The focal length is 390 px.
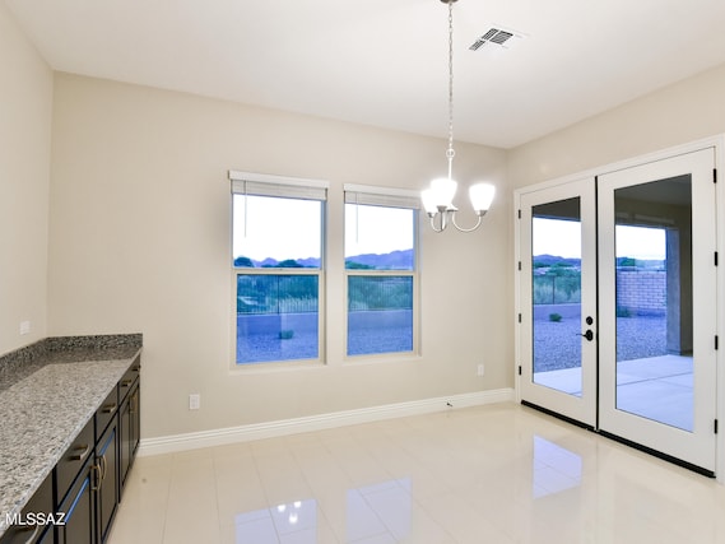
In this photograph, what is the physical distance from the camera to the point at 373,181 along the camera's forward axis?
13.1ft

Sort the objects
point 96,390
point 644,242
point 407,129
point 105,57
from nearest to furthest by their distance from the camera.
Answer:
point 96,390
point 105,57
point 644,242
point 407,129

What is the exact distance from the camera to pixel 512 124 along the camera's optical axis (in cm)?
394

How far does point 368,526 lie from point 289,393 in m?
1.56

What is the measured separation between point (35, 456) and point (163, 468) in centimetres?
204

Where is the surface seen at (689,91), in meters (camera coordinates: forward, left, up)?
(3.01, -2.50, 1.38)

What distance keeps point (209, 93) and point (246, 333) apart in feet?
6.86

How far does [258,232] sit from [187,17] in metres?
1.72

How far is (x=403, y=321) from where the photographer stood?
4.22 metres

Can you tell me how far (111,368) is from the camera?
2352 mm

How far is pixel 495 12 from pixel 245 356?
3213mm

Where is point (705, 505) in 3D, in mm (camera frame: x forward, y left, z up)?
(2498, -2172, -1478)

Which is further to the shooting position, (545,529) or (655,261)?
(655,261)

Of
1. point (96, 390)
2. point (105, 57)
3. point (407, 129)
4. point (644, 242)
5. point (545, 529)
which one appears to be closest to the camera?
point (96, 390)

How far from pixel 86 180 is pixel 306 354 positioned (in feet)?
7.63

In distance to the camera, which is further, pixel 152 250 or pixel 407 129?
pixel 407 129

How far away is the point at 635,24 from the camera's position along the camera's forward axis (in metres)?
2.42

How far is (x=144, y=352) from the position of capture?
3.17m

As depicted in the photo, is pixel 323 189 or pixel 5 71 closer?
pixel 5 71

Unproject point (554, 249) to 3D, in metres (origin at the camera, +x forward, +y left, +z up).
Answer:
(4.15, -2.02, 0.24)

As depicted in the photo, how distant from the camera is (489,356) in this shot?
15.0ft

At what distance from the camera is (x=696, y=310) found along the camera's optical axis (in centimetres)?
297

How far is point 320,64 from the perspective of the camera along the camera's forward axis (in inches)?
113
